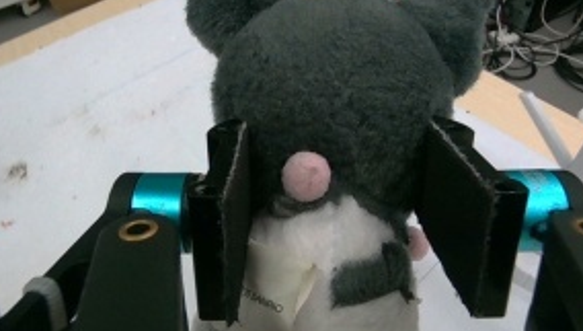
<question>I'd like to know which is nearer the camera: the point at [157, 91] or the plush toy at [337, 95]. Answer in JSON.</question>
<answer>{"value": "plush toy at [337, 95]"}</answer>
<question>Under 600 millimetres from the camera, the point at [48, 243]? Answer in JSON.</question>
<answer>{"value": true}</answer>
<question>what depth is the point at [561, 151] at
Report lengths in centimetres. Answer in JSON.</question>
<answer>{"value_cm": 24.6}</answer>
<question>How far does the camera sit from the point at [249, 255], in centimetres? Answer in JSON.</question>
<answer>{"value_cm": 8.3}</answer>
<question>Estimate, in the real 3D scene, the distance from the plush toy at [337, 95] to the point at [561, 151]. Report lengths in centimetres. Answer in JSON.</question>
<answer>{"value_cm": 21.9}</answer>
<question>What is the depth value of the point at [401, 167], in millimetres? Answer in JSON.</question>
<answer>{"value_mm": 84}</answer>
